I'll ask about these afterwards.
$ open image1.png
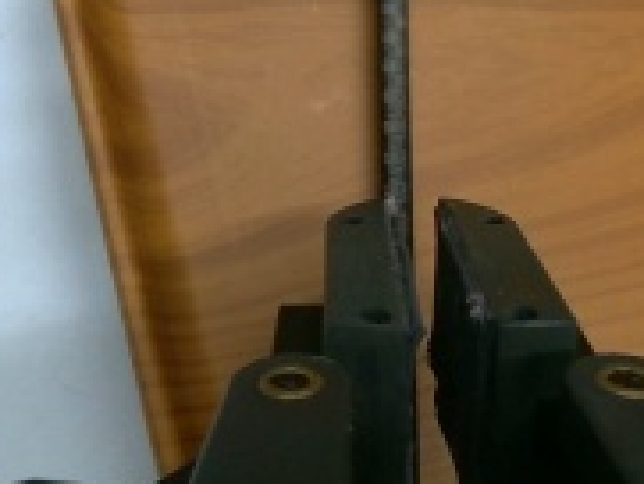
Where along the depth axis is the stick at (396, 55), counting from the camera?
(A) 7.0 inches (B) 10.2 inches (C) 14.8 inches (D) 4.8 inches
(D) 4.8 inches

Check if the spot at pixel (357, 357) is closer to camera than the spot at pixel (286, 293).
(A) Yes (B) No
(A) Yes

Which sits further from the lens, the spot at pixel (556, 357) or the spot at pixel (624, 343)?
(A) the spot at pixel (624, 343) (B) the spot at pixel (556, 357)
(A) the spot at pixel (624, 343)

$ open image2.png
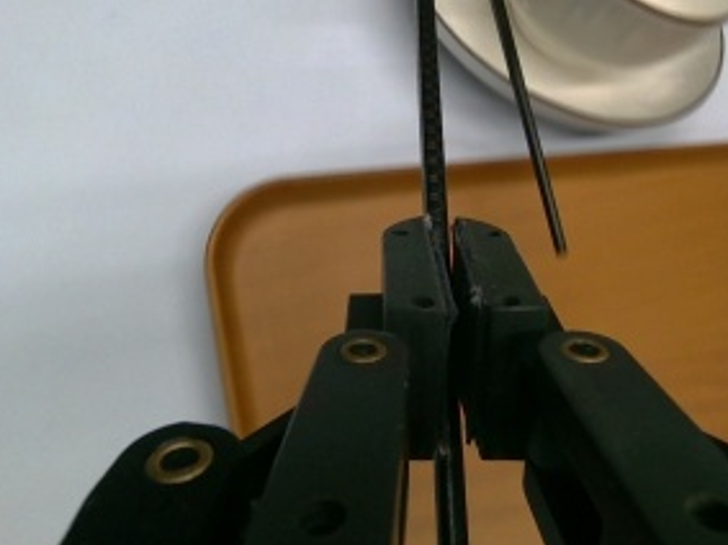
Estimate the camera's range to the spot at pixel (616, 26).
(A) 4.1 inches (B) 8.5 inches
(B) 8.5 inches

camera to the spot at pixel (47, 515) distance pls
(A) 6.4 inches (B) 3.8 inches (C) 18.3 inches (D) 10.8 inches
(A) 6.4 inches

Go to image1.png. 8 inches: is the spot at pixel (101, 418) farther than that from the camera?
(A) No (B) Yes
(A) No

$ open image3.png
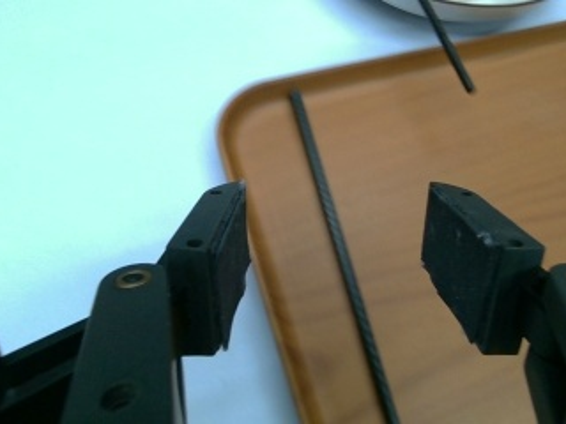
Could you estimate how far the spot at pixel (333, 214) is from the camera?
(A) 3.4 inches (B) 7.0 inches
(B) 7.0 inches

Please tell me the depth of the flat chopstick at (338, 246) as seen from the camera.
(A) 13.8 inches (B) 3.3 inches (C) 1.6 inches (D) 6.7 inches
(D) 6.7 inches

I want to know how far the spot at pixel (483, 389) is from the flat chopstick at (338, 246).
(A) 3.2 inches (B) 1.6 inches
(A) 3.2 inches

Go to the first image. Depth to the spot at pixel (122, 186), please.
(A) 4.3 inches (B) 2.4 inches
(A) 4.3 inches

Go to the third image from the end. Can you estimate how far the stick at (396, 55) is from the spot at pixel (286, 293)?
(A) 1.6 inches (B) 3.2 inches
(A) 1.6 inches

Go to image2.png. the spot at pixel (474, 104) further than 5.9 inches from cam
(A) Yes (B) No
(A) Yes

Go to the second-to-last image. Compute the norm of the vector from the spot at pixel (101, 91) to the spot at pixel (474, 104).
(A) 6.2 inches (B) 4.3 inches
(A) 6.2 inches

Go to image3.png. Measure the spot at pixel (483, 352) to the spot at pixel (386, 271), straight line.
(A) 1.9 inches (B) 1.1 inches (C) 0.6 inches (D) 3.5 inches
(D) 3.5 inches

